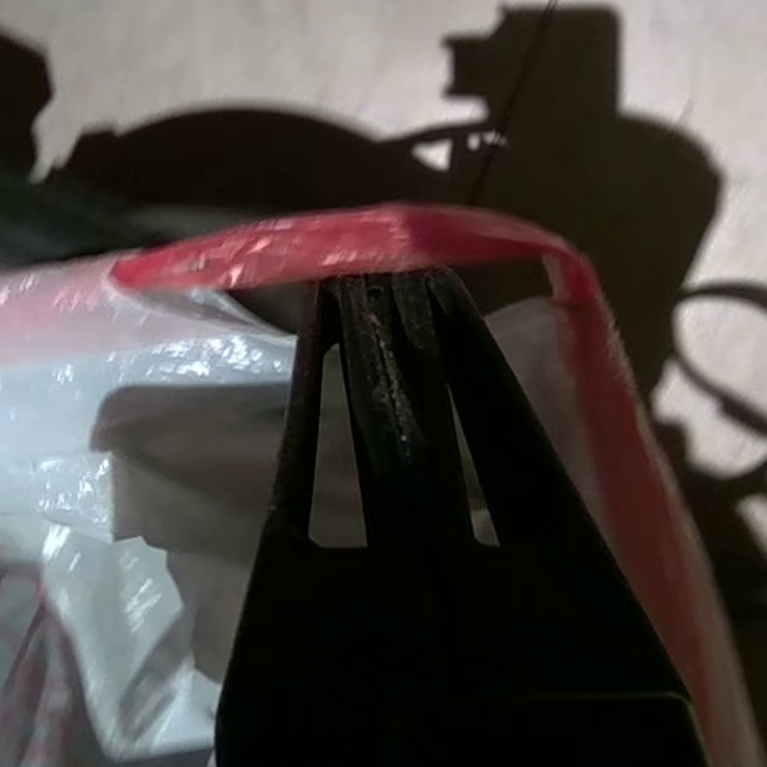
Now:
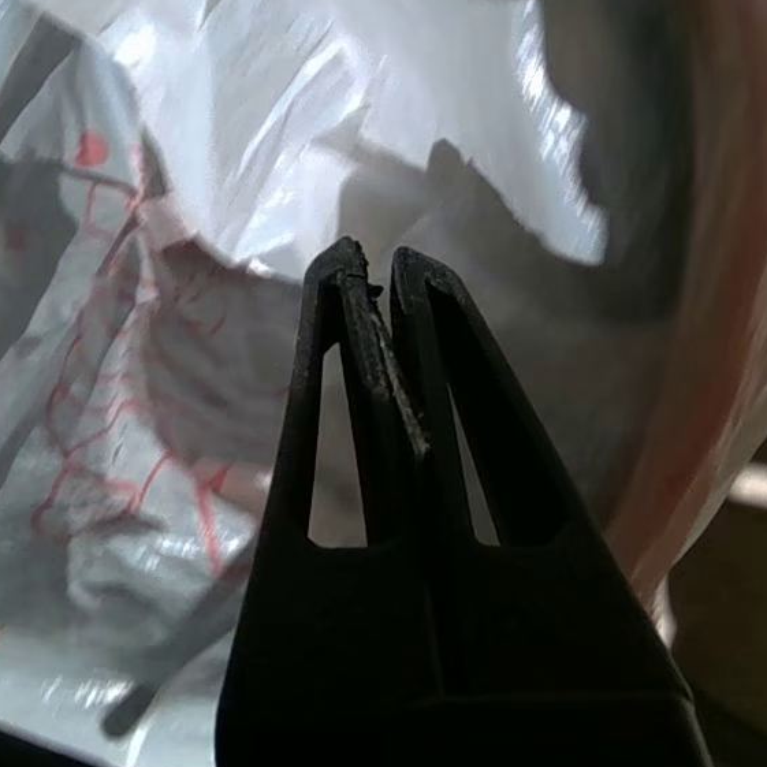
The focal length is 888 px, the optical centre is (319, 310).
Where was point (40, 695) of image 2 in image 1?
out of view
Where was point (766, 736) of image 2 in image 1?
out of view
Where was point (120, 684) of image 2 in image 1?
out of view
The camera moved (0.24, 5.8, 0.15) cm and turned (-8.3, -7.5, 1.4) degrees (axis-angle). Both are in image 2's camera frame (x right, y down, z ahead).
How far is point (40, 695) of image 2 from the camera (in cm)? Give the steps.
Same point in image 1: out of view, so can't triangulate
Depth by eye: about 19.2 cm
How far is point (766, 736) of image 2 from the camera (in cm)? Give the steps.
Same point in image 1: out of view, so can't triangulate
Depth by eye: about 44.1 cm
